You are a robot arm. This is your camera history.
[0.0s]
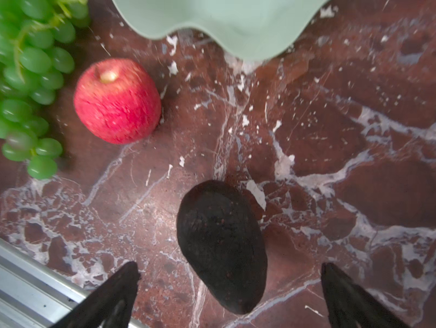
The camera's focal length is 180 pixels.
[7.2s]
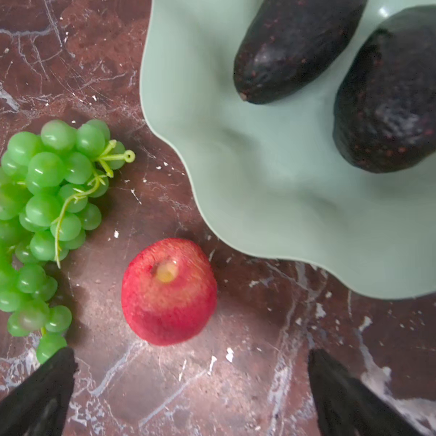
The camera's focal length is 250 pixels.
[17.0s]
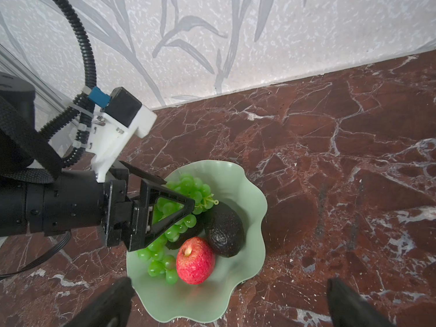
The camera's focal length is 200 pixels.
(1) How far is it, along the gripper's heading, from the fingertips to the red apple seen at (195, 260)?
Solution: Depth-wise, along the approach, the red apple seen at (195, 260) lies in front of the fingers by 133 mm.
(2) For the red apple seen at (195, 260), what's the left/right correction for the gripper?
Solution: The arm's lateral step to align the jaws with the red apple seen at (195, 260) is 41 mm to the left.
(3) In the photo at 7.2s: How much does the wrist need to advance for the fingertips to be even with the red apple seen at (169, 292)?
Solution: For the fingertips to be even with the red apple seen at (169, 292), the arm must advance 39 mm.
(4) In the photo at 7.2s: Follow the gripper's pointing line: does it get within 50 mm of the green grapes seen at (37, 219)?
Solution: nope
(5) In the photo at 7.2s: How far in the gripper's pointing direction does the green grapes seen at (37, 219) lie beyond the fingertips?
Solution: The forward distance from the fingertips along the gripper's pointing direction to the green grapes seen at (37, 219) is 67 mm.
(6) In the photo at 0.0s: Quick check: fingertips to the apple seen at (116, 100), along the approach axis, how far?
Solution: In the gripper's forward direction, the gap from the tips to the apple seen at (116, 100) measures 68 mm.
